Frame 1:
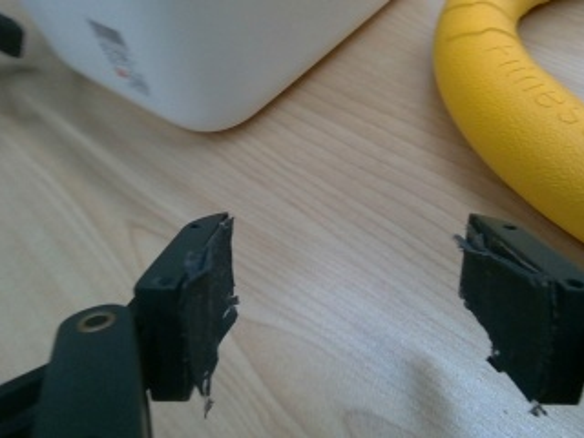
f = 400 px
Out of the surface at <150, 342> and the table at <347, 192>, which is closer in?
The surface at <150, 342> is the nearer one.
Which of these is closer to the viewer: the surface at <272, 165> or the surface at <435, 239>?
The surface at <435, 239>, by the look of it.
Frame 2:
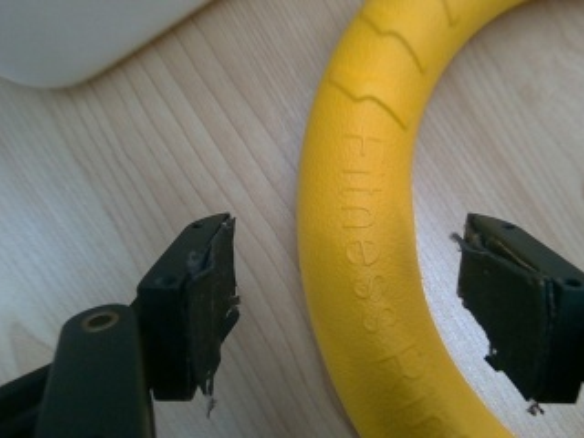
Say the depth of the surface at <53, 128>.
7.1 inches.
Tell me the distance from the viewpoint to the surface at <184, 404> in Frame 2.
About 6.3 inches from the camera.
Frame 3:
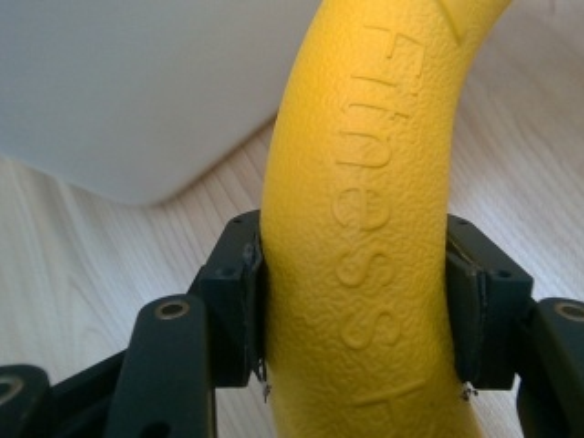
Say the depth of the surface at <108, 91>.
That's 5.8 inches.
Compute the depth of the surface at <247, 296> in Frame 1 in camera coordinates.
The depth is 6.4 inches.
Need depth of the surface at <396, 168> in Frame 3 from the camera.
I'd say 2.9 inches.
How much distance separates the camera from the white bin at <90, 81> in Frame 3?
I'd say 5.5 inches.
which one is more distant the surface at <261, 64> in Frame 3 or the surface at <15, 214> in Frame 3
The surface at <15, 214> in Frame 3 is more distant.
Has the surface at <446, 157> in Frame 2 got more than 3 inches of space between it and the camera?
yes
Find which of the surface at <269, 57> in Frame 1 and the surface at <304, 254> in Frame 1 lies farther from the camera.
The surface at <269, 57> in Frame 1 lies farther out.
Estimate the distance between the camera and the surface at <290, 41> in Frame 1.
Approximately 8.3 inches.
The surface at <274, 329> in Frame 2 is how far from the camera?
That's 6.4 inches.
